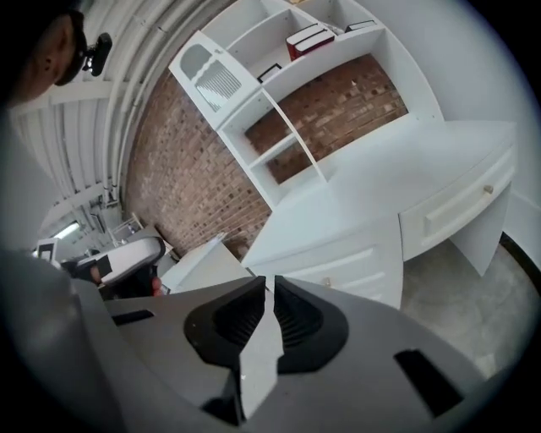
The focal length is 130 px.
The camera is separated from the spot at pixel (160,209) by 1514 mm.
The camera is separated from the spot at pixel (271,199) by 640 mm.
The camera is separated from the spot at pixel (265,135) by 769 mm.
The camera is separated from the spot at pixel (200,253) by 964 mm.
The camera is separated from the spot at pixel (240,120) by 557 mm.
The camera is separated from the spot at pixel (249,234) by 1205 mm.
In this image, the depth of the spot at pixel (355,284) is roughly 282 mm.
